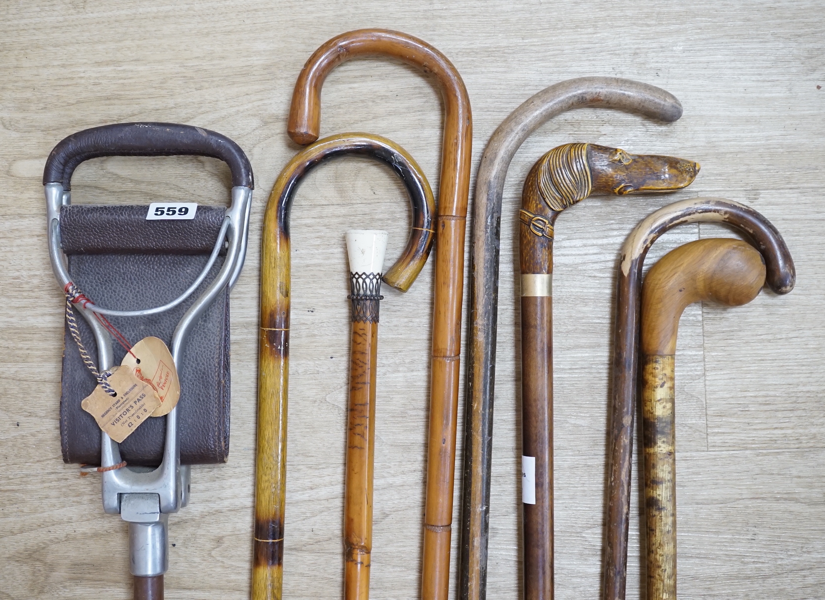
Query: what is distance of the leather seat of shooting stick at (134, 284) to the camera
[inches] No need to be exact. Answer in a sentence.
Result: The leather seat of shooting stick at (134, 284) sits 27 inches from the camera.
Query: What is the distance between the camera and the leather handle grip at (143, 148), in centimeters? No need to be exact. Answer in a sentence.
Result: From where the picture was taken, the leather handle grip at (143, 148) is about 67 centimeters away.
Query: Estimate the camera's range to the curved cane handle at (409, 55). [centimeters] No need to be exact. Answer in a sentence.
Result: The curved cane handle at (409, 55) sits 68 centimeters from the camera.
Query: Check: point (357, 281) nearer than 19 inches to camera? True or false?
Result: False
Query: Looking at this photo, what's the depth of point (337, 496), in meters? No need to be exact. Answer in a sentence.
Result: In this image, the depth of point (337, 496) is roughly 0.70 meters.
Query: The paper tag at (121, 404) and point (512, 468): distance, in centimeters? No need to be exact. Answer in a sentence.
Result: The actual distance between the paper tag at (121, 404) and point (512, 468) is close to 35 centimeters.
